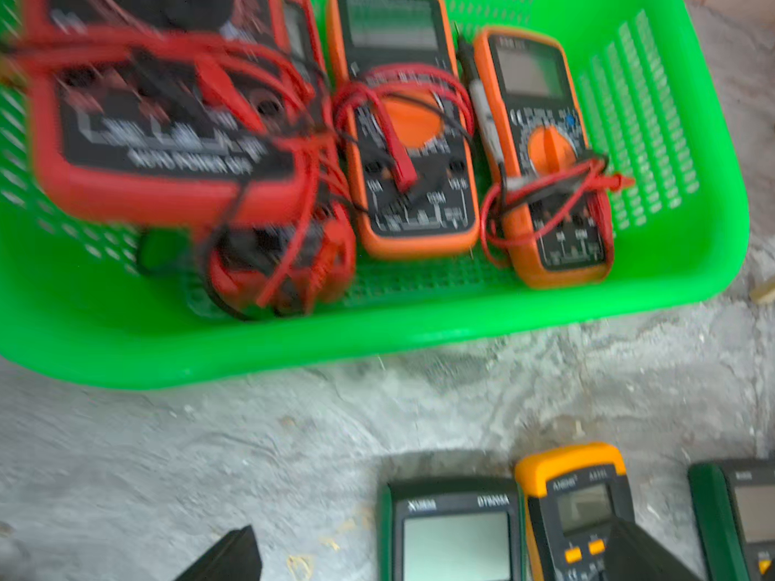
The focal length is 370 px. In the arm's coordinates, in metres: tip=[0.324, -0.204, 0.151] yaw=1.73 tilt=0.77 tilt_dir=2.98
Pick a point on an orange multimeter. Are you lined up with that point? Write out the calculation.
Orange multimeter: at (388, 27)
Where the gripper would land if lowered straight down: (364, 478)
Error right in the picture ~ -0.004 m
Error up in the picture ~ 0.244 m
Picture right, in the arm's axes = (cos(yaw), sin(yaw)) = (cos(1.73), sin(1.73)) = (-0.159, 0.987)
Picture up, in the arm's axes = (-sin(yaw), cos(yaw)) = (-0.987, -0.159)
Move = error right * picture right + error up * picture up = -0.004 * (-0.159, 0.987) + 0.244 * (-0.987, -0.159) = (-0.240, -0.043) m
Target = tip + move = (0.324, -0.204) + (-0.240, -0.043) = (0.084, -0.247) m
Distance to move = sqrt((-0.240)**2 + (-0.043)**2) = 0.244 m
Lined up (within 0.02 m)? 0.244 >= 0.02, so no
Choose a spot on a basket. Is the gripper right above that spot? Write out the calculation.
Basket: at (30, 274)
Where the gripper would land if lowered straight down: (364, 478)
Error right in the picture ~ -0.125 m
Error up in the picture ~ 0.073 m
Picture right, in the arm's axes = (cos(yaw), sin(yaw)) = (cos(1.73), sin(1.73)) = (-0.159, 0.987)
Picture up, in the arm's axes = (-sin(yaw), cos(yaw)) = (-0.987, -0.159)
Move = error right * picture right + error up * picture up = -0.125 * (-0.159, 0.987) + 0.073 * (-0.987, -0.159) = (-0.052, -0.135) m
Target = tip + move = (0.324, -0.204) + (-0.052, -0.135) = (0.272, -0.339) m
Distance to move = sqrt((-0.052)**2 + (-0.135)**2) = 0.145 m
Lined up (within 0.02 m)? 0.145 >= 0.02, so no
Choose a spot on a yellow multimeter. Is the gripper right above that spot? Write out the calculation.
Yellow multimeter: at (572, 479)
Where the gripper would land if lowered straight down: (364, 478)
Error right in the picture ~ 0.123 m
Error up in the picture ~ -0.002 m
Picture right, in the arm's axes = (cos(yaw), sin(yaw)) = (cos(1.73), sin(1.73)) = (-0.159, 0.987)
Picture up, in the arm's axes = (-sin(yaw), cos(yaw)) = (-0.987, -0.159)
Move = error right * picture right + error up * picture up = 0.123 * (-0.159, 0.987) + (-0.002) * (-0.987, -0.159) = (-0.018, 0.122) m
Target = tip + move = (0.324, -0.204) + (-0.018, 0.122) = (0.306, -0.082) m
Distance to move = sqrt((-0.018)**2 + 0.122**2) = 0.123 m
Lined up (within 0.02 m)? 0.123 >= 0.02, so no
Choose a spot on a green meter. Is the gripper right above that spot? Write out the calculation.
Green meter: at (450, 523)
Where the gripper would land if lowered straight down: (364, 478)
Error right in the picture ~ 0.045 m
Error up in the picture ~ -0.020 m
Picture right, in the arm's axes = (cos(yaw), sin(yaw)) = (cos(1.73), sin(1.73)) = (-0.159, 0.987)
Picture up, in the arm's axes = (-sin(yaw), cos(yaw)) = (-0.987, -0.159)
Move = error right * picture right + error up * picture up = 0.045 * (-0.159, 0.987) + (-0.020) * (-0.987, -0.159) = (0.013, 0.048) m
Target = tip + move = (0.324, -0.204) + (0.013, 0.048) = (0.337, -0.156) m
Distance to move = sqrt(0.013**2 + 0.048**2) = 0.050 m
Lined up (within 0.02 m)? 0.050 >= 0.02, so no
